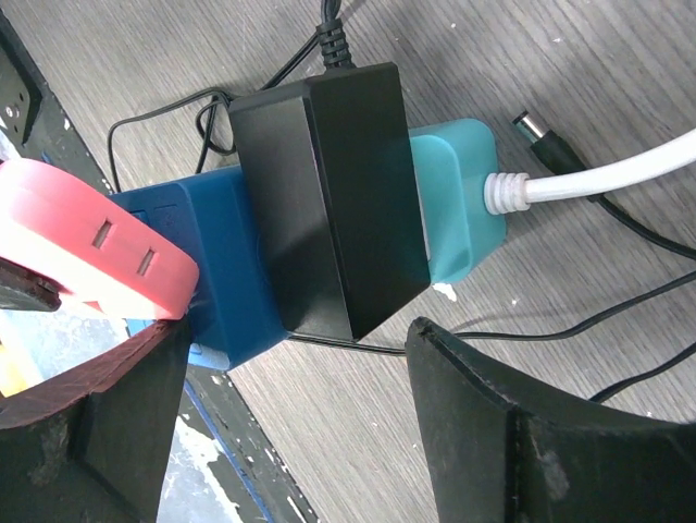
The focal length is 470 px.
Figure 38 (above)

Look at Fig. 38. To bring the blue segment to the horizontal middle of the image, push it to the left.
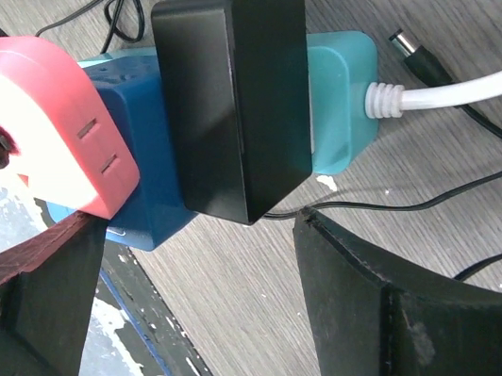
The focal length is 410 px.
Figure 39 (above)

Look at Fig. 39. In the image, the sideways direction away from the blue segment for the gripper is right.
